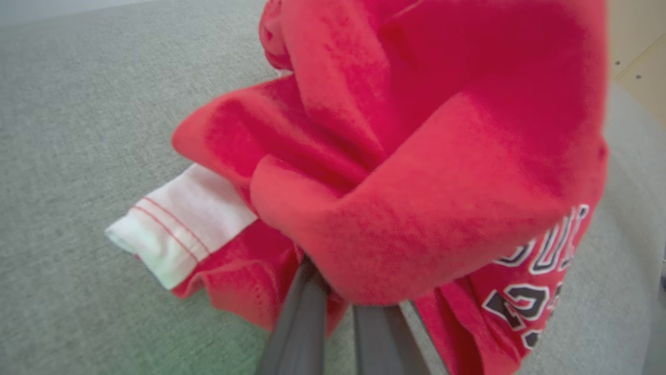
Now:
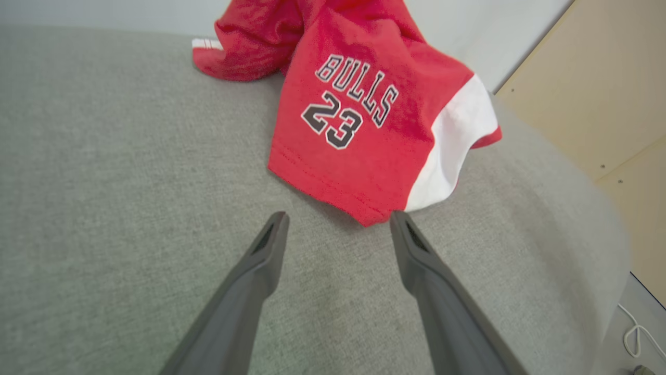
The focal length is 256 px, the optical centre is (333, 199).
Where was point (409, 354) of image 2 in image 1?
out of view
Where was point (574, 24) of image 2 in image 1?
out of view
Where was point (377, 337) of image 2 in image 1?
out of view
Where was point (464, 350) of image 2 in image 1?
on the gripper
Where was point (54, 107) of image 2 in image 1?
out of view
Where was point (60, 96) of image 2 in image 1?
out of view
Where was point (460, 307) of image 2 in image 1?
on the gripper
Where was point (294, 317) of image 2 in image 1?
out of view
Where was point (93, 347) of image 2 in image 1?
out of view
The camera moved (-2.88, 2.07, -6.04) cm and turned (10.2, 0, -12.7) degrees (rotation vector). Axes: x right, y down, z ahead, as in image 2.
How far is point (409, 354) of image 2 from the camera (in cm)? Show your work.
In image 1: out of view, so can't triangulate
Depth ≈ 13.1 cm
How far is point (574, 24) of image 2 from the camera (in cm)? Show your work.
In image 1: out of view, so can't triangulate
Depth ≈ 94.4 cm
